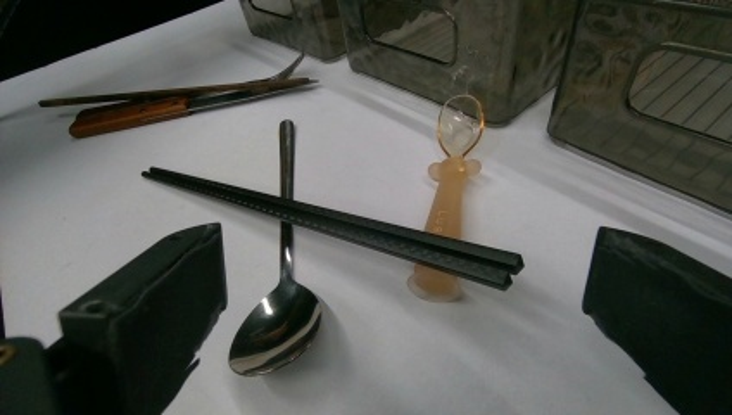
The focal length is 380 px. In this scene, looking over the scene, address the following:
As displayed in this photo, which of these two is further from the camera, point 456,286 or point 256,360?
point 456,286

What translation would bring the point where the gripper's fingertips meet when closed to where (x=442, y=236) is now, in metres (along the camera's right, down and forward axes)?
(0.021, 0.004, 0.034)

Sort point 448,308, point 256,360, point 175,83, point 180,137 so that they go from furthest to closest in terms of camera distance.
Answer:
point 175,83 > point 180,137 > point 448,308 > point 256,360

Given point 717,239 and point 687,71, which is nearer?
point 717,239

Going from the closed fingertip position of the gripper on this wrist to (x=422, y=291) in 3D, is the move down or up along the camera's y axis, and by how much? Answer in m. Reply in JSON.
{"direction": "down", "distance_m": 0.029}

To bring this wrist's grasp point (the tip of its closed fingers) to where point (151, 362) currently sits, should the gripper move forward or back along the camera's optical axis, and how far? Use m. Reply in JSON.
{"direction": "back", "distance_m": 0.051}

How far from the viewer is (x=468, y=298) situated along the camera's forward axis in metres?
0.153

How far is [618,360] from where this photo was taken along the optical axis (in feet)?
0.416

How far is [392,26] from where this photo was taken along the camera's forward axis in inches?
10.41

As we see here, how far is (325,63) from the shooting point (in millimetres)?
328

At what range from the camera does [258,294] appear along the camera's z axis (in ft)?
0.558

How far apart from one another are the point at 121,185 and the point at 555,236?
26.2cm

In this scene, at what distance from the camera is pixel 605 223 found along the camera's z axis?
0.166 m

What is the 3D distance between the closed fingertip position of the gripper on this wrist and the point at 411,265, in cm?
6.0

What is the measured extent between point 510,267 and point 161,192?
211 millimetres

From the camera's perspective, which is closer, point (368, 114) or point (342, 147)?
point (342, 147)

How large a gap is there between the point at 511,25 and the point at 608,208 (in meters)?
0.100

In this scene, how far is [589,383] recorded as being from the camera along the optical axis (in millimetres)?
124

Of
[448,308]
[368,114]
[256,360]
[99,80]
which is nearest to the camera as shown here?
[256,360]

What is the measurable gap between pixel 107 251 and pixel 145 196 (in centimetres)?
4.3

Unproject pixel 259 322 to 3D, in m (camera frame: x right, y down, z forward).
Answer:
(-0.041, 0.044, 0.144)

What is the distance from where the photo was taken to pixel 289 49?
1.186 ft

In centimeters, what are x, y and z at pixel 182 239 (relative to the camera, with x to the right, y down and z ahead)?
(-3.7, 0.6, 7.6)

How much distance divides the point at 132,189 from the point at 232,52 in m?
0.202

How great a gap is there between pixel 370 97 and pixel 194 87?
176 mm

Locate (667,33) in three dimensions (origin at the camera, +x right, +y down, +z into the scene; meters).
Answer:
(0.115, -0.067, 0.143)

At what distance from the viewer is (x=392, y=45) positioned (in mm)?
256
